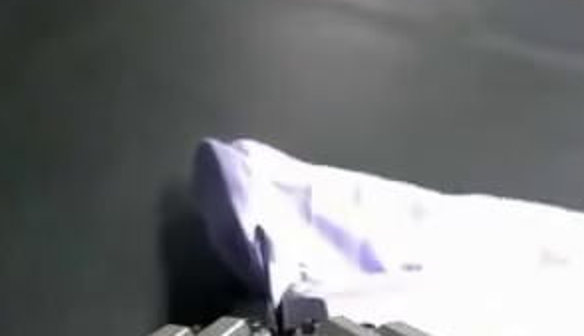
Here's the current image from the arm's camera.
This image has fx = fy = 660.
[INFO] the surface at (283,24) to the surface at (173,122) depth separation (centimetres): 7.7
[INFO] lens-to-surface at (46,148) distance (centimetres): 27.0
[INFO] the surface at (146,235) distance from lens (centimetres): 25.4
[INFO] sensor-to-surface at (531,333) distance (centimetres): 25.9
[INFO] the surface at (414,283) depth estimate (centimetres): 26.1
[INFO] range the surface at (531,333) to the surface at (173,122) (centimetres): 17.5
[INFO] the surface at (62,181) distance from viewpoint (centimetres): 26.0
